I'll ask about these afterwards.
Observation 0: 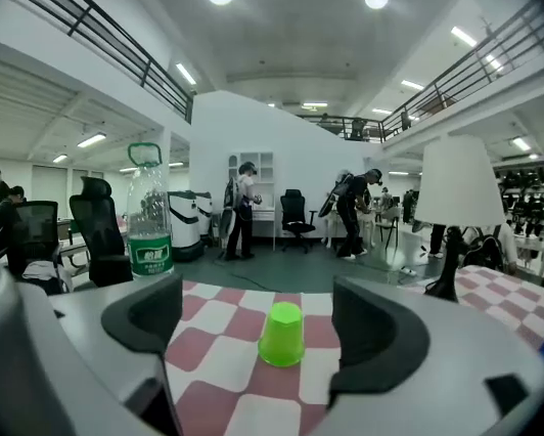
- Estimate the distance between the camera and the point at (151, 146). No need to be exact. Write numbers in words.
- Twenty-one centimetres
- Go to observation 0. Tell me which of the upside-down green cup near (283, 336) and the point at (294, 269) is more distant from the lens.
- The point at (294, 269)
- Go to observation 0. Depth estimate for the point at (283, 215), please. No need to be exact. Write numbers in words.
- Three hundred one centimetres
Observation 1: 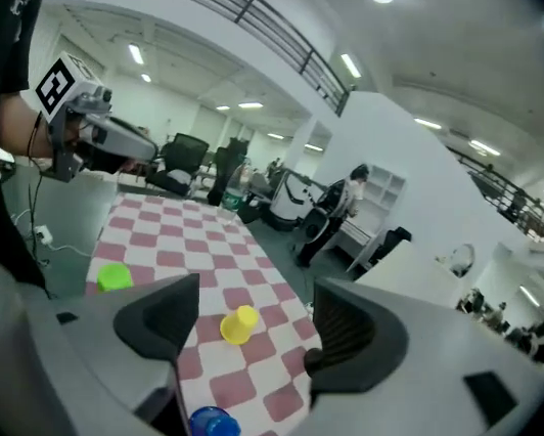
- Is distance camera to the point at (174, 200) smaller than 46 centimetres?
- No
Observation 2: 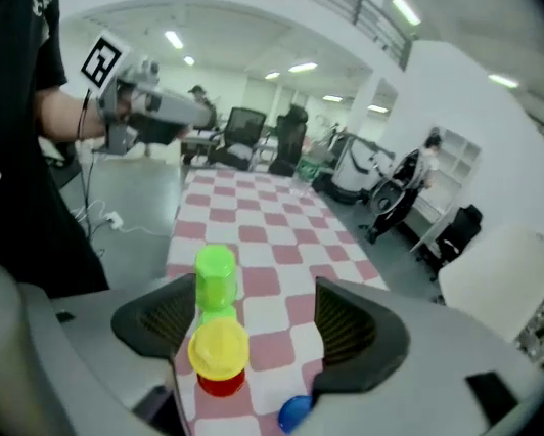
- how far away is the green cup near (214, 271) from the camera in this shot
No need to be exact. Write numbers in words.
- Sixteen centimetres
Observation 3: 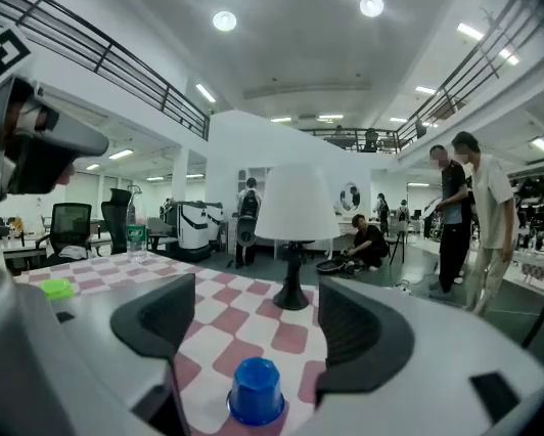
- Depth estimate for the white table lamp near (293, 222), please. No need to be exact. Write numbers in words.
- Thirty-one centimetres
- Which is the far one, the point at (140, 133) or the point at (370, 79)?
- The point at (370, 79)
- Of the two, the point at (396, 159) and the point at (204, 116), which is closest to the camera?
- The point at (204, 116)
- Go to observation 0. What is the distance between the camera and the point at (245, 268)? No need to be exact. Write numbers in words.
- Two hundred twelve centimetres
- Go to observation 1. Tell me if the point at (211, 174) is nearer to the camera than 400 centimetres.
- Yes
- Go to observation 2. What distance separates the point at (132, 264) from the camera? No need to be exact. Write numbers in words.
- Eighty-seven centimetres
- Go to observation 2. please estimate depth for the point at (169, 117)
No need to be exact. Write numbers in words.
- Fifteen centimetres
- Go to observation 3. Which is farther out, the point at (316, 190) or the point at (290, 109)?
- The point at (290, 109)
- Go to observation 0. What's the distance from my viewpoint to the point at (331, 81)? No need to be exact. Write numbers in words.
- Four hundred eighty-five centimetres
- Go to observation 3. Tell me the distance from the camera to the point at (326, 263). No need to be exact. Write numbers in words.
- Two hundred seventy-seven centimetres
